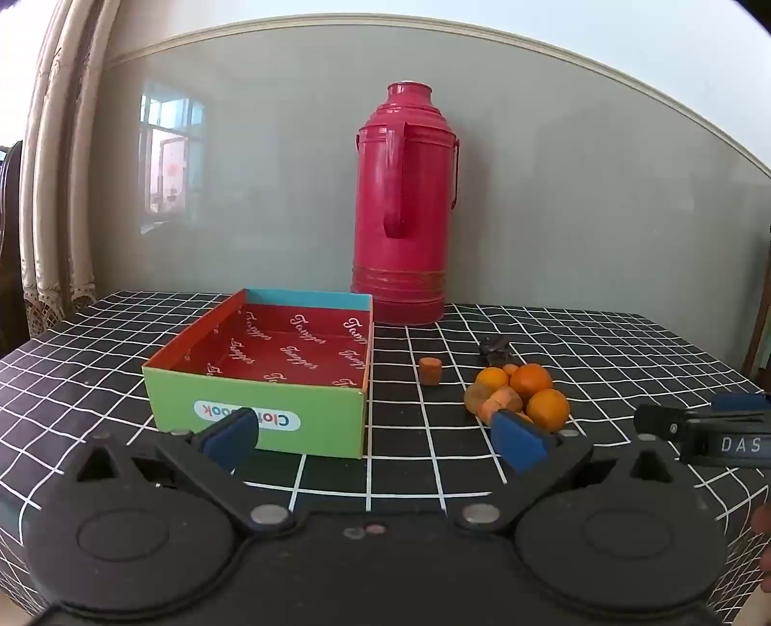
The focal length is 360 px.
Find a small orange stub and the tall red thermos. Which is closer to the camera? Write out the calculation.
Small orange stub: at (430, 371), depth ≈ 34.1 cm
Tall red thermos: at (403, 202), depth ≈ 44.6 cm
Depths: 34.1 < 44.6
Closer: small orange stub
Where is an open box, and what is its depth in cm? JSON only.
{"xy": [260, 400], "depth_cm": 21.6}
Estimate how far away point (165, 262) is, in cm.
61.2
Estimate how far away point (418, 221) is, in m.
0.46
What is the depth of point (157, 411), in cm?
22.4
